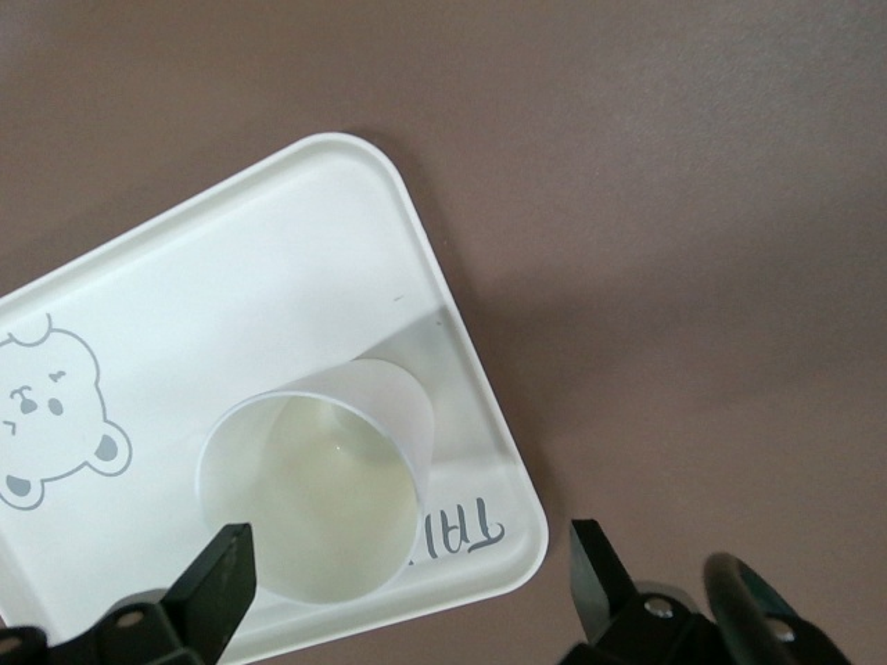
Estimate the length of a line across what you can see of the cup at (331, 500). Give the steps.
True size ≈ 7.4 cm
Endpoints: (291, 384), (364, 594)
Size in the image = √((364 - 291)² + (594 - 384)²) = 222 px
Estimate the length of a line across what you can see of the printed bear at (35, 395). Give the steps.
True size ≈ 8.0 cm
Endpoints: (11, 334), (67, 475)
Size in the image = √((67 - 11)² + (475 - 334)²) = 152 px
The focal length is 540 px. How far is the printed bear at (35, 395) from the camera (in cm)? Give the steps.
Distance from the camera = focal length · true size / size in the image = 540 · 8.0 / 152 = 28.4 cm
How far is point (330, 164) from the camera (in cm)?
22.9
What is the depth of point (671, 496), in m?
0.239
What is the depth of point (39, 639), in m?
0.099
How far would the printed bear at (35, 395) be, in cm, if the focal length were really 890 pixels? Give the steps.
Distance from the camera = focal length · true size / size in the image = 890 · 8.0 / 152 = 46.8 cm
